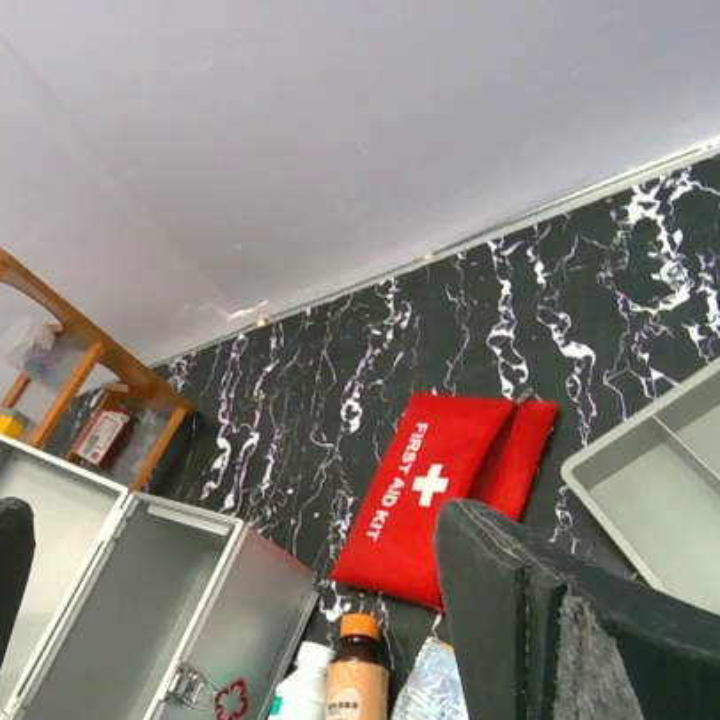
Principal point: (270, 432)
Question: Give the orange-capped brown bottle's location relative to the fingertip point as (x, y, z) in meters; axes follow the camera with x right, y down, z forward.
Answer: (0.065, 0.173, 0.330)

